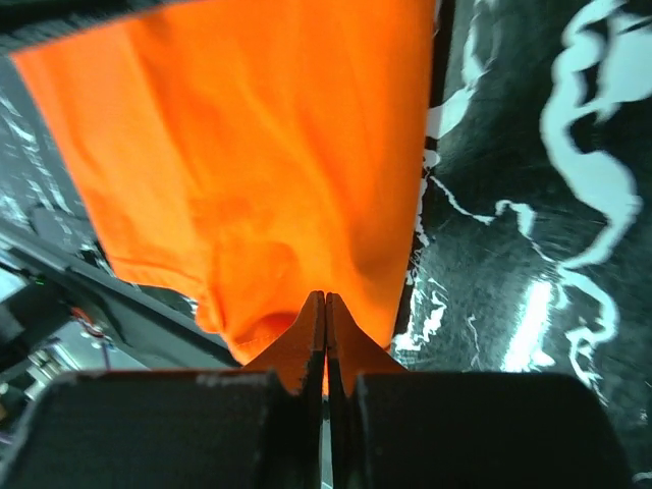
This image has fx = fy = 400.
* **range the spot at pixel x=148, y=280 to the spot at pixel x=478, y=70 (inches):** 9.4
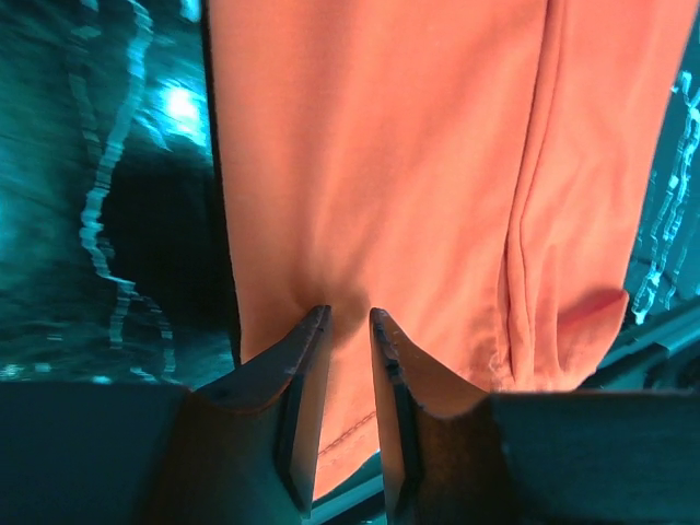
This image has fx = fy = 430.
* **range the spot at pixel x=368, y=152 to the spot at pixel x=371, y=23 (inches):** 1.5
